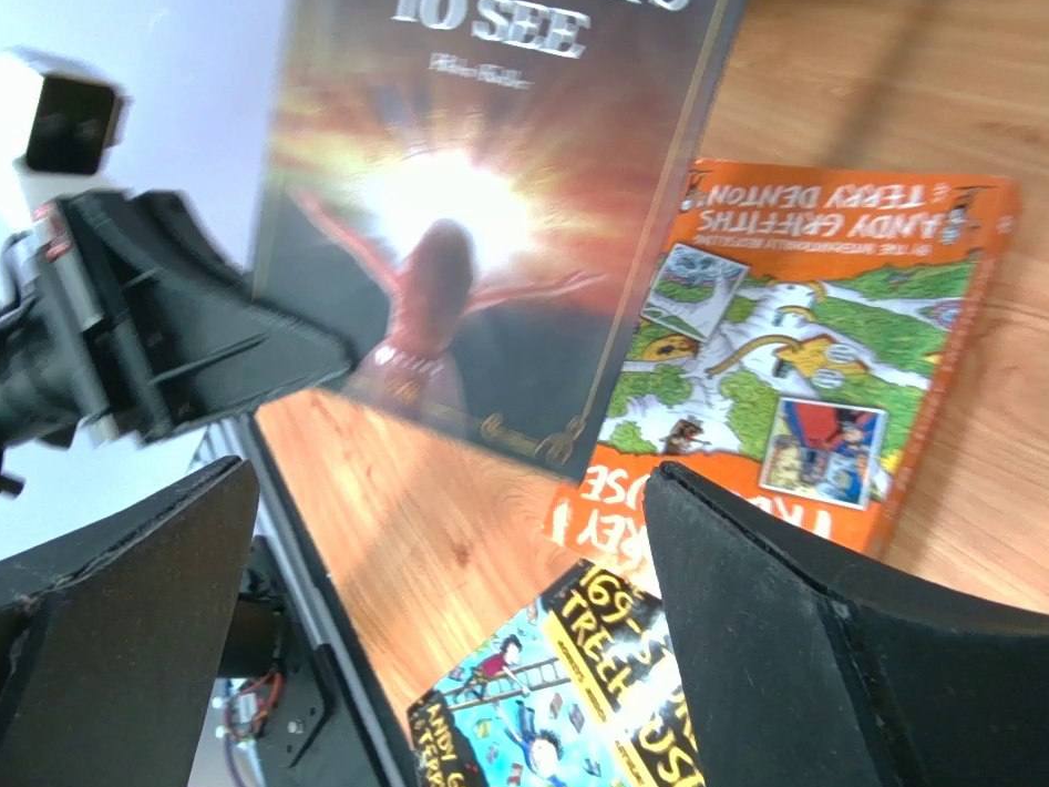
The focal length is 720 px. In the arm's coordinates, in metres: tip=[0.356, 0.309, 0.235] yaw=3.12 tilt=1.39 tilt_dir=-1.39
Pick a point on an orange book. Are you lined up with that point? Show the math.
Orange book: at (826, 266)
Going straight down, the gripper lands at: (861, 586)
Offset right in the image ≈ 0.026 m, after correcting for the viewing angle (in raw pixels, the point is left of the landing spot)
Offset up in the image ≈ 0.122 m
Image right, in the arm's axes = (cos(yaw), sin(yaw)) = (cos(3.12), sin(3.12)) = (-1.000, 0.022)
Image up, in the arm's axes = (-sin(yaw), cos(yaw)) = (-0.022, -1.000)
Move = offset right × image right + offset up × image up = 0.026 × (-1.000, 0.022) + 0.122 × (-0.022, -1.000) = (-0.029, -0.121) m
New position = tip + move = (0.356, 0.309) + (-0.029, -0.121) = (0.327, 0.188) m
Length of the move = √((-0.029)² + (-0.121)²) = 0.124 m
Lined up (within 0.02 m)? 0.124 ≥ 0.02, so no
